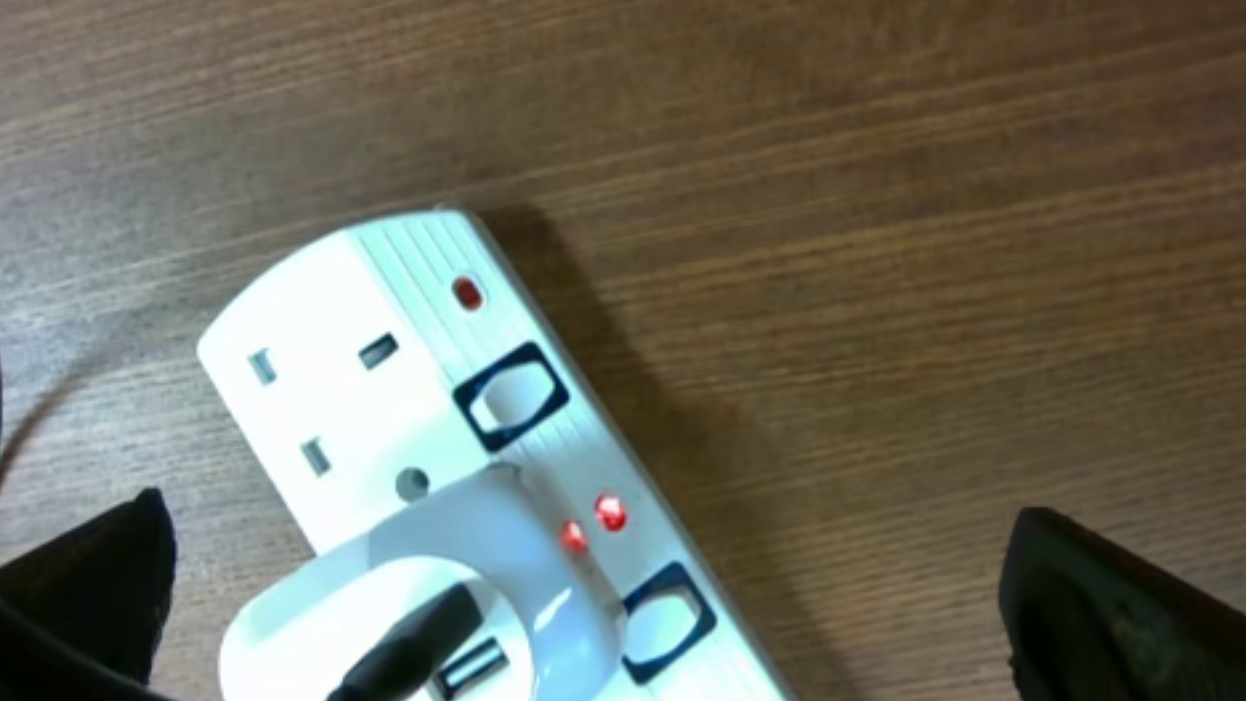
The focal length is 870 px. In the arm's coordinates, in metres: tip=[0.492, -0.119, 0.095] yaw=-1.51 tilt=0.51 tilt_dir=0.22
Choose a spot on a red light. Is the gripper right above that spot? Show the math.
Red light: pixel (612, 513)
Where the gripper would land: (626, 430)
Error right in the picture: about -0.002 m
Error up in the picture: about -0.016 m
Picture right, in the arm's axes = (cos(yaw), sin(yaw)) = (cos(-1.51), sin(-1.51)) = (0.061, -0.998)
Picture up, in the arm's axes = (-sin(yaw), cos(yaw)) = (0.998, 0.061)
Move = error right * picture right + error up * picture up = -0.002 * (0.061, -0.998) + (-0.016) * (0.998, 0.061) = (-0.016, 0.001) m
Goal = tip + move = (0.492, -0.119) + (-0.016, 0.001) = (0.476, -0.118) m
Distance to move = sqrt((-0.016)^2 + 0.001^2) = 0.016 m
Lined up (within 0.02 m)? 0.016 < 0.02, so yes
